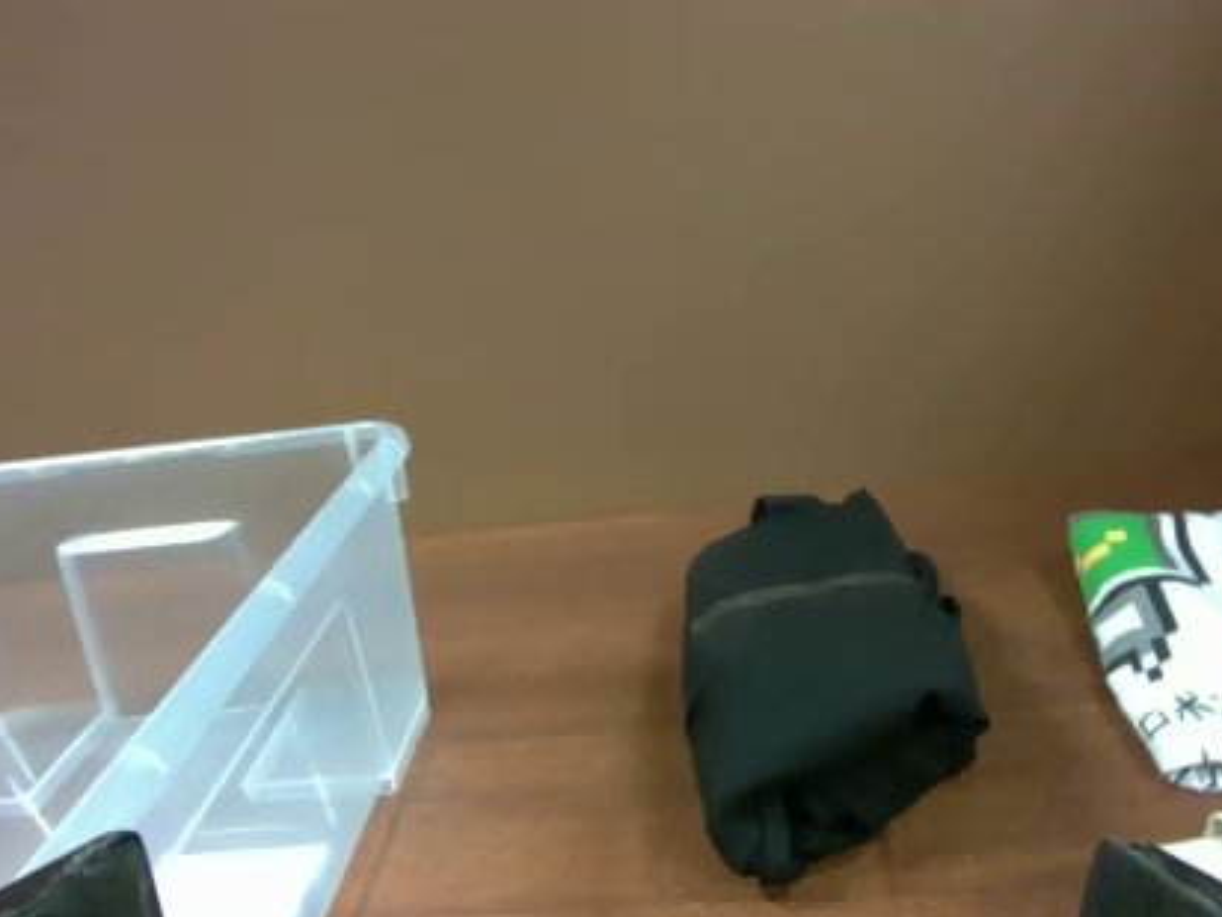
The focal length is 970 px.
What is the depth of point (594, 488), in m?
0.634
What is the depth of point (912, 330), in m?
0.580
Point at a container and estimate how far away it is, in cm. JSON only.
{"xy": [81, 642], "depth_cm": 47.3}
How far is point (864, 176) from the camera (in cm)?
53.9
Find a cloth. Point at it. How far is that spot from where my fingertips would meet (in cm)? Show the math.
Where the fingertips would meet: pixel (641, 884), depth: about 9.5 cm
Cloth: pixel (834, 707), depth: about 32.0 cm
Forward = object depth - fingertip depth = 32.0 - 9.5 = 22.5 cm
Right of the fingertips: about 6.4 cm
Down from the fingertips: about 2.4 cm
Distance = sqrt(forward^2 + right^2 + down^2) = sqrt(22.5^2 + 6.4^2 + 2.4^2) = 23.5 cm
